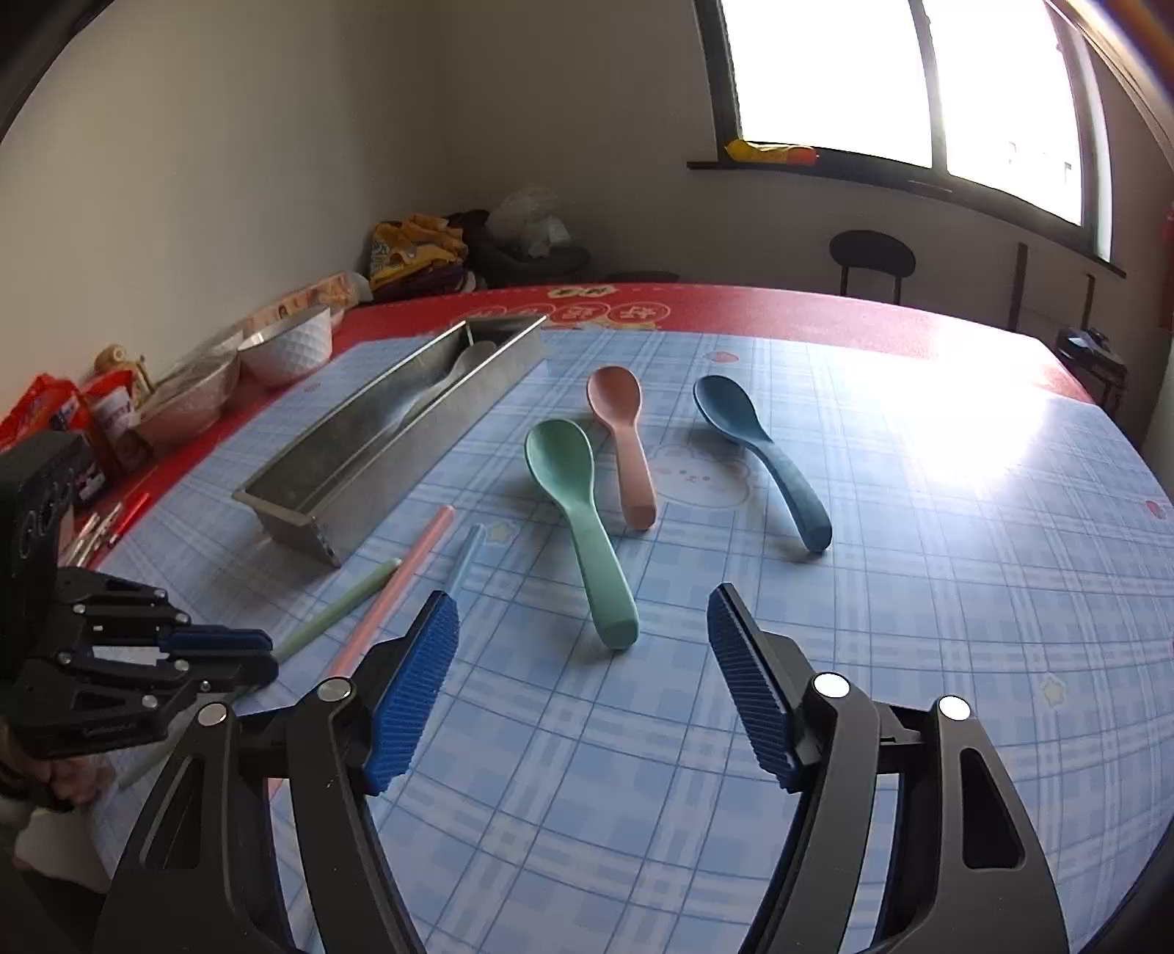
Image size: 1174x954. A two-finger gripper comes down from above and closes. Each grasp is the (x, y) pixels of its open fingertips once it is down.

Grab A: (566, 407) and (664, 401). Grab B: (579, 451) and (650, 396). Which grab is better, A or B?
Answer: A

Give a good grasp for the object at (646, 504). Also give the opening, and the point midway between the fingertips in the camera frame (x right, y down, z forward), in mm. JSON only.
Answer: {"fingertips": [[557, 426], [679, 415]], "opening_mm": 80, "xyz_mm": [26, -43, 292]}

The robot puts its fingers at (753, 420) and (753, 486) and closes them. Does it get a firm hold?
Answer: No

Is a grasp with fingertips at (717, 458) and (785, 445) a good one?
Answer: Yes

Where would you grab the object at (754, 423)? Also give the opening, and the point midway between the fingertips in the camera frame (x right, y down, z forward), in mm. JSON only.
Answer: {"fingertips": [[702, 462], [799, 439]], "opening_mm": 67, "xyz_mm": [101, -22, 247]}

